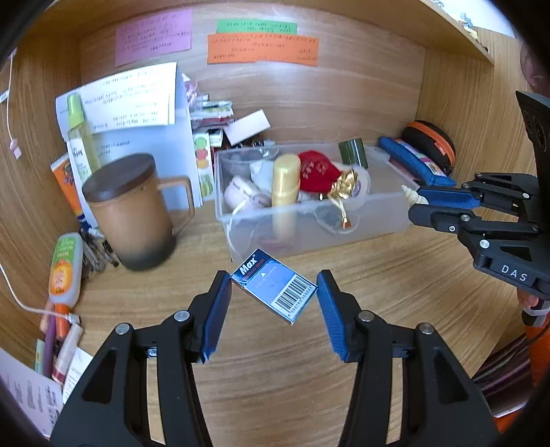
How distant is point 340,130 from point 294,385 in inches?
18.64

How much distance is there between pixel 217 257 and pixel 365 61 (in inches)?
18.90

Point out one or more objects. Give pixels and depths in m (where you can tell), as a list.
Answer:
- gold bottle (284, 179): 0.188 m
- bin (309, 237): 0.232 m
- brown lidded mug (129, 213): 0.165 m
- red pouch (315, 170): 0.251 m
- glue tube (64, 265)

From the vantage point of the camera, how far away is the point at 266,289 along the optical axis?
0.382ft

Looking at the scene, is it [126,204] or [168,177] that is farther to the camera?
[168,177]

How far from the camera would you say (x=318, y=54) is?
0.31 metres

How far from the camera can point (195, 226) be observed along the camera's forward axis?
0.914 ft

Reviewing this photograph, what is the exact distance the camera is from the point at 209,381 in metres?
0.13

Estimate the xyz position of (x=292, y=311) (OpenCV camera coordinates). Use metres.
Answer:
(0.009, 0.048, 0.108)

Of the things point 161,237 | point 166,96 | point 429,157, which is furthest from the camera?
point 429,157

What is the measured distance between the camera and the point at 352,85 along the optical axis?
1.202ft

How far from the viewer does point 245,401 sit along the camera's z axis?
12.2 cm

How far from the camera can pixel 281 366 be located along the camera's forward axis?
0.15 m

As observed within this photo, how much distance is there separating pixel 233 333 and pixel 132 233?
138mm

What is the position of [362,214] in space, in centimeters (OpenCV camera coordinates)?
(9.8, -1.0, 22.7)

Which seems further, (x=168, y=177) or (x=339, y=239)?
(x=339, y=239)

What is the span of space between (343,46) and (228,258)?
17.62 inches

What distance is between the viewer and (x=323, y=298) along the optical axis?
0.10 meters
